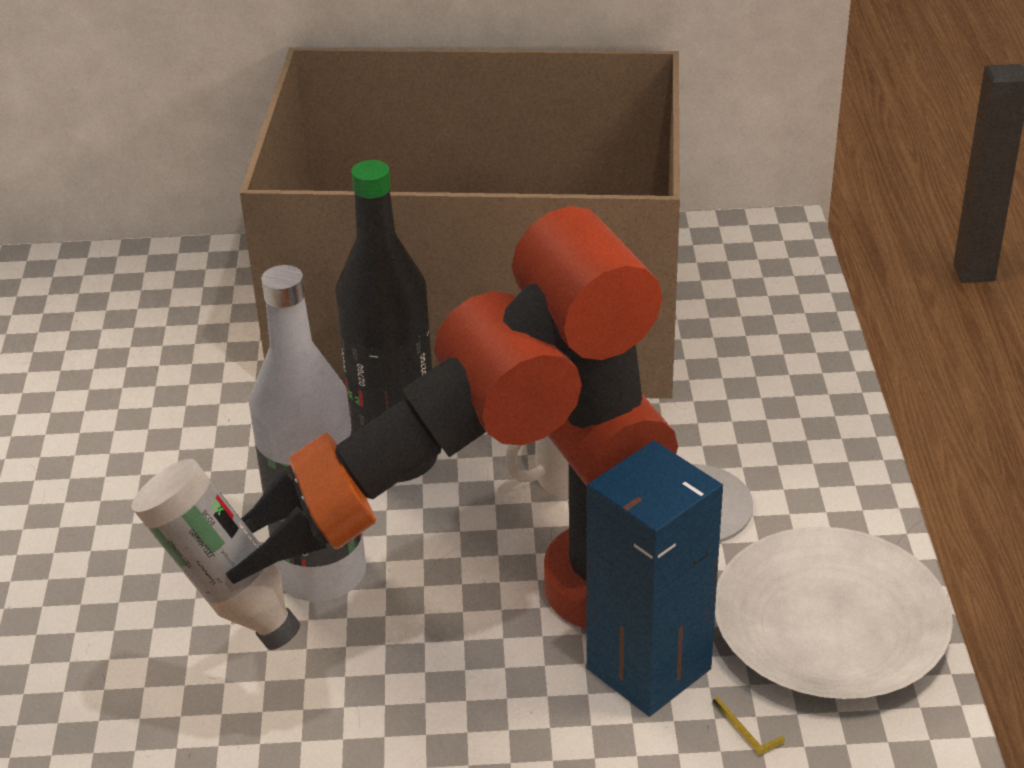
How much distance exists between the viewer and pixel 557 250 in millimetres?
1242

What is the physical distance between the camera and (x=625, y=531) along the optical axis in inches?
50.01

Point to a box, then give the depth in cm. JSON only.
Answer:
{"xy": [652, 575], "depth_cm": 127.0}

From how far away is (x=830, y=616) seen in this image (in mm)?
1436

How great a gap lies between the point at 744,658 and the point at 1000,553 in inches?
45.06

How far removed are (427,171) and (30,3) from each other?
41.8 centimetres

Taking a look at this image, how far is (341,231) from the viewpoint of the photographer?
5.139 feet

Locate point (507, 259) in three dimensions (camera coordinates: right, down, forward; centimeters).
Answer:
(-0.4, -11.0, 157.3)

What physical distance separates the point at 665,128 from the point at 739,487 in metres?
0.407

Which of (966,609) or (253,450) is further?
(966,609)

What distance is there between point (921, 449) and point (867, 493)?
42.07 inches

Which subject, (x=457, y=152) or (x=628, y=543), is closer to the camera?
(x=628, y=543)

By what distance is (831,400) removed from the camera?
1652mm

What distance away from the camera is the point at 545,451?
1.538m

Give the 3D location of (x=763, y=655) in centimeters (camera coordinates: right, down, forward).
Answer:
(19.7, 21.2, 139.7)

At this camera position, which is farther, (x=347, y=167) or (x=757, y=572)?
(x=347, y=167)

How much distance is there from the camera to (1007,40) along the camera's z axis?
11.535 ft

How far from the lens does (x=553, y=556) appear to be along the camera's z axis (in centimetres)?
145.4
